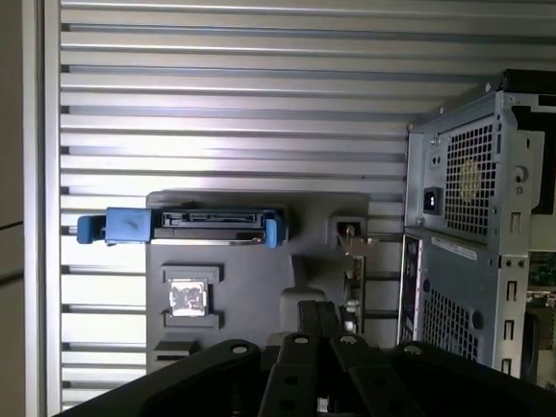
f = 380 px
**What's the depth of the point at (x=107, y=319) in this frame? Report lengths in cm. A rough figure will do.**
38

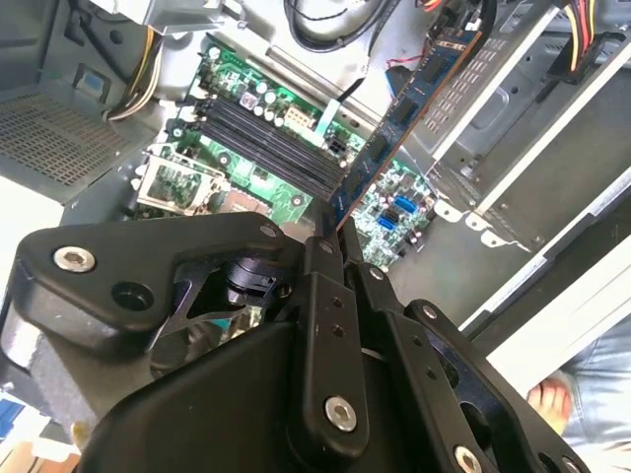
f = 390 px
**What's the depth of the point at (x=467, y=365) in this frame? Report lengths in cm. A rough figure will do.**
10

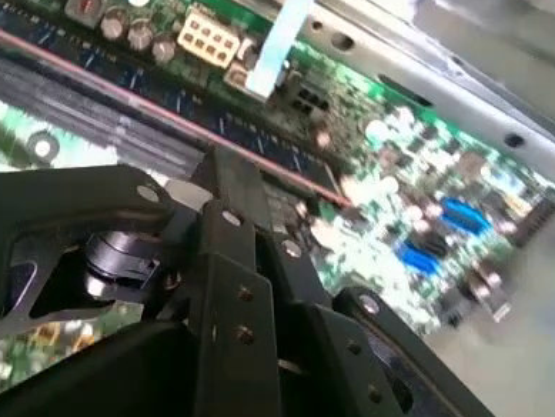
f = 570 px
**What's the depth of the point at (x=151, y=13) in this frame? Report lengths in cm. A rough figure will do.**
18

